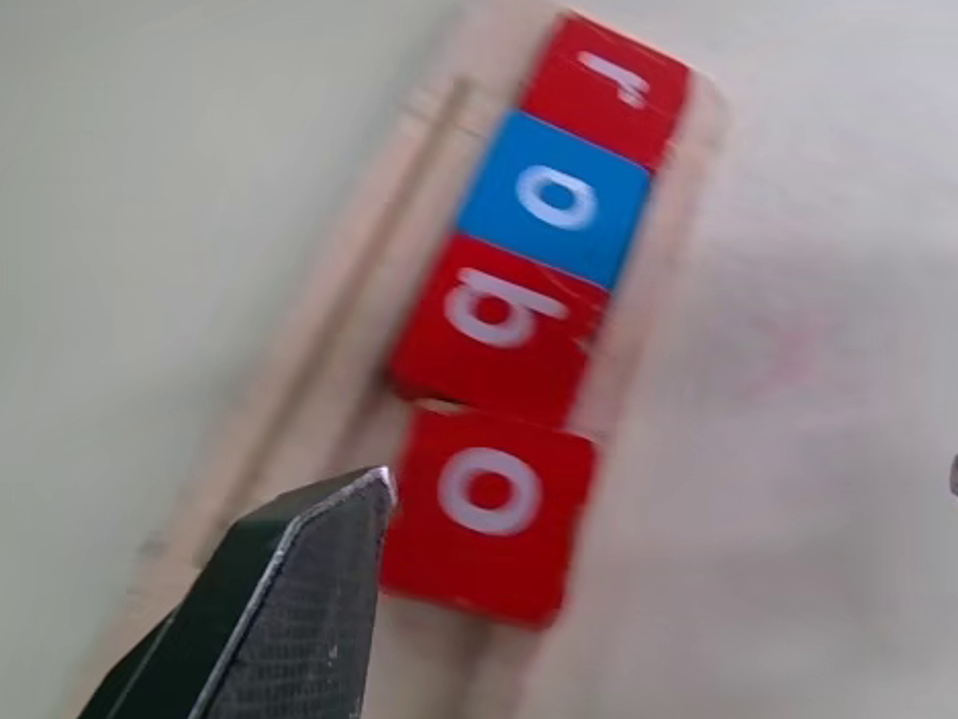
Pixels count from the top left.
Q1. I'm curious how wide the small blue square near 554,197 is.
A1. 31 mm

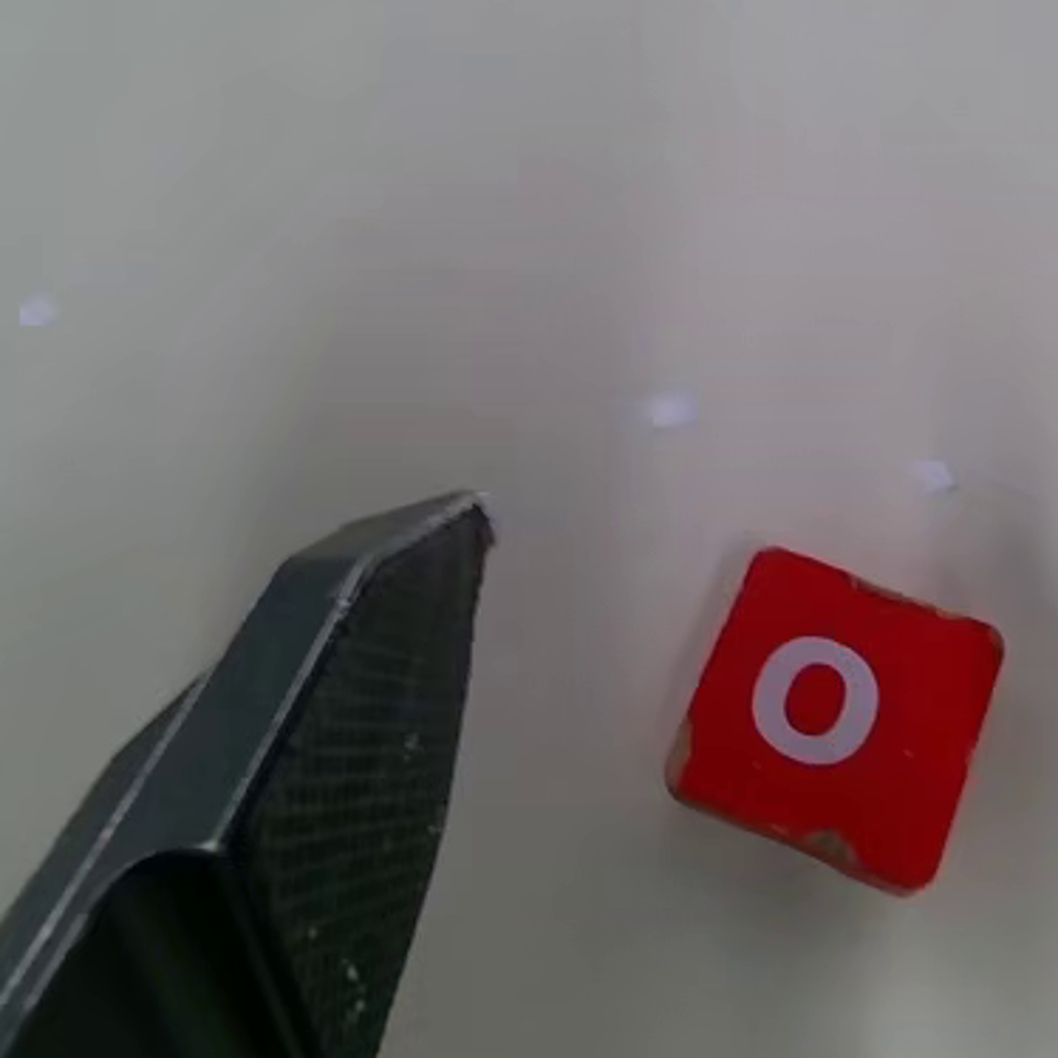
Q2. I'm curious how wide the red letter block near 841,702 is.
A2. 29 mm

